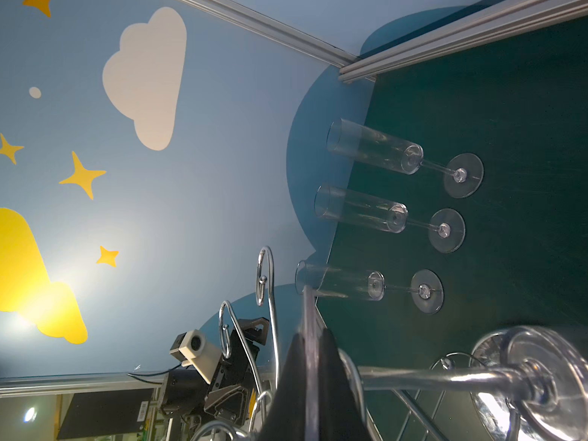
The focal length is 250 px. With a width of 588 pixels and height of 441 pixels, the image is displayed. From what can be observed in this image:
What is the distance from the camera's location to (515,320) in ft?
1.046

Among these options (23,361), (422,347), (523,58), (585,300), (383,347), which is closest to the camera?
(585,300)

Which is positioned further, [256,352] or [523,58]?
[256,352]

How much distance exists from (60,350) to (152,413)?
37.2cm

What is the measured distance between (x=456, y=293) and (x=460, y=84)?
33.9 cm

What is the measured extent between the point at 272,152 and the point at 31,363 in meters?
0.864

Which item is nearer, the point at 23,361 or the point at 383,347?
the point at 383,347

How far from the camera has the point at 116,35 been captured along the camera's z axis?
1.865ft

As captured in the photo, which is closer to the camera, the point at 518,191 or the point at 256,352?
the point at 518,191

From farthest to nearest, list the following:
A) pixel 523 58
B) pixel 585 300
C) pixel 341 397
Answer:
pixel 523 58
pixel 585 300
pixel 341 397

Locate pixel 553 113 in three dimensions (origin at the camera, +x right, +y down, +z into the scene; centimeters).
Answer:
(32.8, -12.5, 29.3)

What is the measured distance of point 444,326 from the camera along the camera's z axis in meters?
0.413

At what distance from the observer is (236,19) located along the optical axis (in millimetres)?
596

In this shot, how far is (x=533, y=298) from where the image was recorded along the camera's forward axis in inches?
11.93

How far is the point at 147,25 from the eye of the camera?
22.64 inches

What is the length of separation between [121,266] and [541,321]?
894 mm

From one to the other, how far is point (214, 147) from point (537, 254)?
695mm

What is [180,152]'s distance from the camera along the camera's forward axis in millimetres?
683

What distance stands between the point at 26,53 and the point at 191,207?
1.490 ft

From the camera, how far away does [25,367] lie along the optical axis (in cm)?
77.2

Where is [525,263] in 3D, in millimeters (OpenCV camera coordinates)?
(295, 51, 313)

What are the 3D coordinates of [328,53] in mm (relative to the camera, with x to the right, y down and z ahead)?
(96, -436, 669)

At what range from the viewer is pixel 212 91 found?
653 mm
